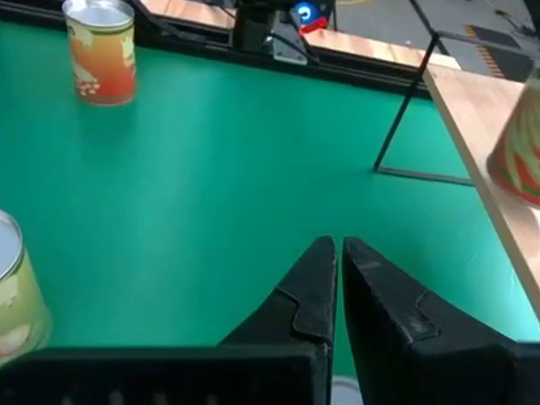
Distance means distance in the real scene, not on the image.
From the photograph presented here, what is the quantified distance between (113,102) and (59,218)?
0.17 metres

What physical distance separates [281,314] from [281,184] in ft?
1.28

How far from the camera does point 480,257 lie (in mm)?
434

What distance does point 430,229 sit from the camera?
1.472 feet

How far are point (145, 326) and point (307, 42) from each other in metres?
0.48

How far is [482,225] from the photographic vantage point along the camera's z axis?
1.531 feet

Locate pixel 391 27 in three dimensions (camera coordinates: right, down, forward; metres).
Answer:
(0.874, -1.258, 2.954)

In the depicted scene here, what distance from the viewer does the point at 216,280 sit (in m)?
0.36

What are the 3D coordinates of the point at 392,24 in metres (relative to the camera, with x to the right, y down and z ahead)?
(0.897, -1.307, 2.998)

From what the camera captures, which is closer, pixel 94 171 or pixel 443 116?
pixel 443 116

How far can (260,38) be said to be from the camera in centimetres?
59.0

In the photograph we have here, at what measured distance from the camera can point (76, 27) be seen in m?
0.43

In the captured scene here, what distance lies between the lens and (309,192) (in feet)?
1.49

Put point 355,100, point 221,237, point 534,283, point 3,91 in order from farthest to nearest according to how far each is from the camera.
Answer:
point 355,100 → point 3,91 → point 221,237 → point 534,283

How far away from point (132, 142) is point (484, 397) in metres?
0.46

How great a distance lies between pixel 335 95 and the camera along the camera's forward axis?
1.973 feet

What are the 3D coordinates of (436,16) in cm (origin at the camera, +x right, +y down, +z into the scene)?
(136.6, -152.6, 331.5)

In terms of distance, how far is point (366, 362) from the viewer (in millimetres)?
82

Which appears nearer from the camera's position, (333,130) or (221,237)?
(221,237)

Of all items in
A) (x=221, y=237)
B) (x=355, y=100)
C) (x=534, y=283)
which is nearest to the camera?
(x=534, y=283)

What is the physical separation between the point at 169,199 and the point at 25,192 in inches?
4.80

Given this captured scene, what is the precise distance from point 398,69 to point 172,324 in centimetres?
53.3
